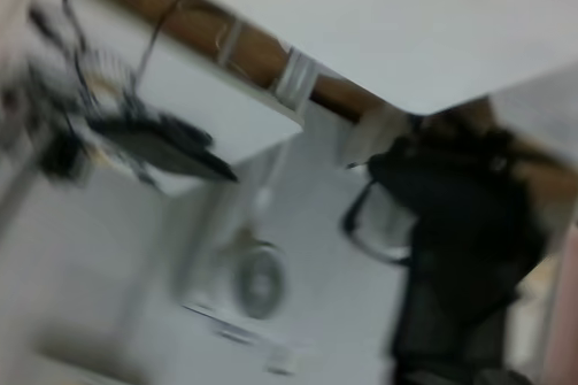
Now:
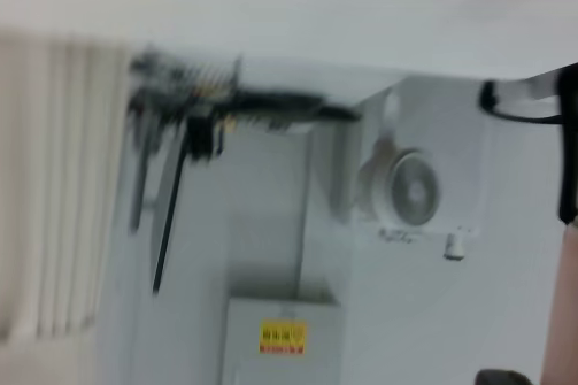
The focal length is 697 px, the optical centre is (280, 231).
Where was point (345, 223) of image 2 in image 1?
[183, 306]
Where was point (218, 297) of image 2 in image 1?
[24, 350]
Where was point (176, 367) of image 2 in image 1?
out of view
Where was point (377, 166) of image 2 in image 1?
[230, 250]
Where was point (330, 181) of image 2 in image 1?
[180, 260]
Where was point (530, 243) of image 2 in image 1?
[351, 372]
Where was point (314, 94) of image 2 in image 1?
[200, 137]
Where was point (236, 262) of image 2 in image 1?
[56, 318]
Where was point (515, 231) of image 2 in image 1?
[340, 357]
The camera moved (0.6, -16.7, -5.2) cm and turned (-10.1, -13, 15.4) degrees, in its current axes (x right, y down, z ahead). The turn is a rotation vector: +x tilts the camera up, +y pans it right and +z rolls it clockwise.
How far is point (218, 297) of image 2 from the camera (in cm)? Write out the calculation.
Same point in image 1: (24, 350)
Lens distortion: small
With the camera's turn undone = (24, 350) rotated by (10.1, 13, -15.4) degrees = (216, 263)
Shift in y = 263 − 297 = -34 px
Pixels from centre = 263 − 231 = 32 px
Depth = (focal length × move down − pixels from centre × move ahead) / shift = (697 × (-16.7) − 32 × (-5.2)) / (-34) = (-11639.9 − (-166.4)) / (-34) = -11473.5 / (-34) = 337.5 cm
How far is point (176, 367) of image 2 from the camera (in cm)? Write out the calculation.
Same point in image 1: out of view, so can't triangulate
Depth ≈ 333.4 cm
